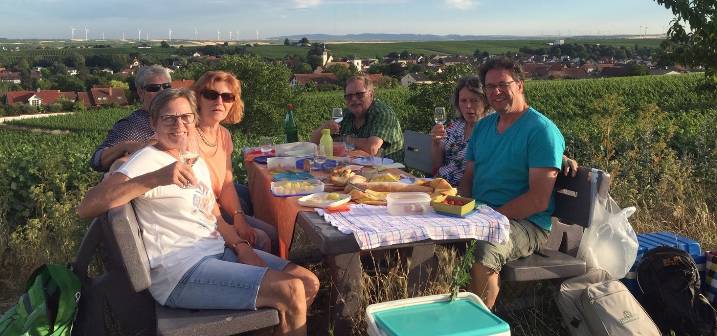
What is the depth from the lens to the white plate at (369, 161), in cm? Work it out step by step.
Opposite edges: (351, 161), (393, 161)
True size parallel to the image plane: about 29.5 cm
Apparent size = 393 - 351 = 42 px
Focal length: about 530 px
Distance = focal length * true size / apparent size = 530 * 29.5 / 42 = 372.3 cm
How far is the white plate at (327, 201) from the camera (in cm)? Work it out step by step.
Opposite edges: (297, 200), (350, 200)
True size parallel to the image plane: about 25.1 cm
Apparent size = 350 - 297 = 53 px
Distance = focal length * true size / apparent size = 530 * 25.1 / 53 = 251.0 cm
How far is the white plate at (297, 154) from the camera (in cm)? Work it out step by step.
Opposite edges: (283, 153), (314, 153)
True size parallel to the image plane: about 23.6 cm
Apparent size = 314 - 283 = 31 px
Distance = focal length * true size / apparent size = 530 * 23.6 / 31 = 403.5 cm
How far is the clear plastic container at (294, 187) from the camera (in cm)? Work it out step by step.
Opposite edges: (270, 189), (324, 186)
True size parallel to the image plane: about 28.6 cm
Apparent size = sqrt((324 - 270)^2 + (189 - 186)^2) = 54 px
Distance = focal length * true size / apparent size = 530 * 28.6 / 54 = 280.7 cm
